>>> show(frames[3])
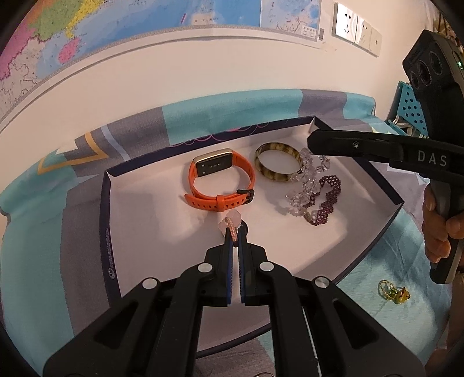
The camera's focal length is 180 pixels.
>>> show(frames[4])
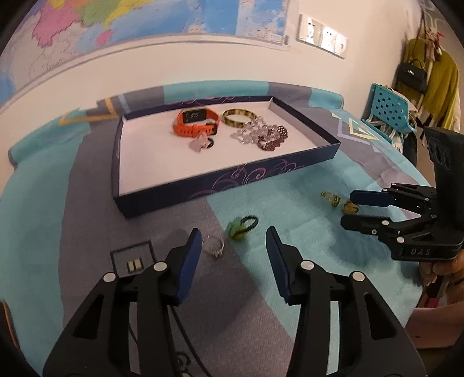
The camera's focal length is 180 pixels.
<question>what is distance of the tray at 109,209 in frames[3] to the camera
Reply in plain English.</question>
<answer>The estimated depth of the tray at 109,209 in frames[3] from the camera is 14.1cm.</answer>
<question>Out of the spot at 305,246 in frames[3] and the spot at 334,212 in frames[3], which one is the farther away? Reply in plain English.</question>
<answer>Looking at the spot at 305,246 in frames[3] and the spot at 334,212 in frames[3], the one further back is the spot at 334,212 in frames[3].</answer>
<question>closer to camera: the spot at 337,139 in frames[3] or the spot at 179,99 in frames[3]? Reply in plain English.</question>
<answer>For the spot at 337,139 in frames[3] versus the spot at 179,99 in frames[3], closer to the camera is the spot at 337,139 in frames[3].</answer>
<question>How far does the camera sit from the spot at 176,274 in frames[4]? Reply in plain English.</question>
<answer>From the lens, the spot at 176,274 in frames[4] is about 7.2cm away.</answer>
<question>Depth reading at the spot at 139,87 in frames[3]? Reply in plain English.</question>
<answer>The spot at 139,87 in frames[3] sits 19.2cm from the camera.</answer>
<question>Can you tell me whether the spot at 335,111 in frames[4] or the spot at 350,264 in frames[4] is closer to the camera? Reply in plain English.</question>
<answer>Checking the spot at 335,111 in frames[4] against the spot at 350,264 in frames[4], the one with less depth is the spot at 350,264 in frames[4].</answer>
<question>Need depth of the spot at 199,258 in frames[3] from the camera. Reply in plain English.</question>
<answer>Measured from the camera, the spot at 199,258 in frames[3] is 13.6cm away.</answer>
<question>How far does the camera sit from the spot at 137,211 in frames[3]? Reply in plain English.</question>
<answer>Seen from the camera, the spot at 137,211 in frames[3] lies at a depth of 16.0cm.</answer>
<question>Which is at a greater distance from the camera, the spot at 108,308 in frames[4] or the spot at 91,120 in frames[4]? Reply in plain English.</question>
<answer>Of the spot at 108,308 in frames[4] and the spot at 91,120 in frames[4], the camera is farther from the spot at 91,120 in frames[4].</answer>
